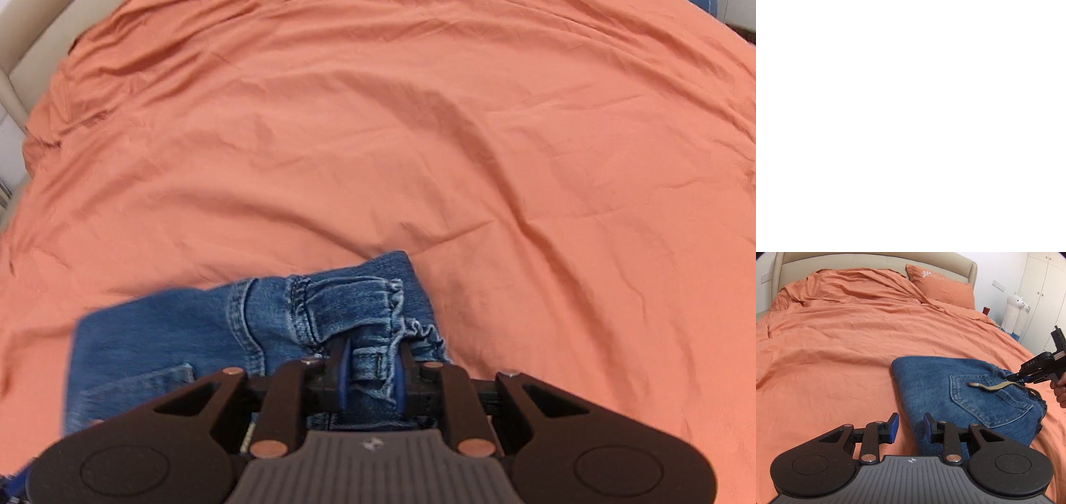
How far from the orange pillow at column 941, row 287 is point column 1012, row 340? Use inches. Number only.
27.0
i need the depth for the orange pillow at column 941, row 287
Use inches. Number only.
38.2
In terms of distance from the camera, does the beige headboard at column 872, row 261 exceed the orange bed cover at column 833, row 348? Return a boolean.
True
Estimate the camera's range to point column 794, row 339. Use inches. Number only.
11.1
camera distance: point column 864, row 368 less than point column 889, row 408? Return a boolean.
False
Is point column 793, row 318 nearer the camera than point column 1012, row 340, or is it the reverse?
point column 793, row 318
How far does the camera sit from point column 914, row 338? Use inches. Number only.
16.4
